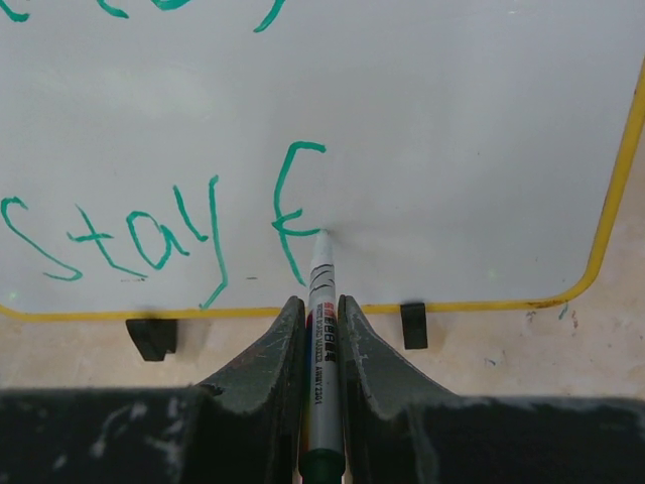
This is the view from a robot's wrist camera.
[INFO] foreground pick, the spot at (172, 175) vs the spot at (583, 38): The spot at (583, 38).
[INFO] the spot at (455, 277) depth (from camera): 22 cm.
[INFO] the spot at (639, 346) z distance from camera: 24 cm.
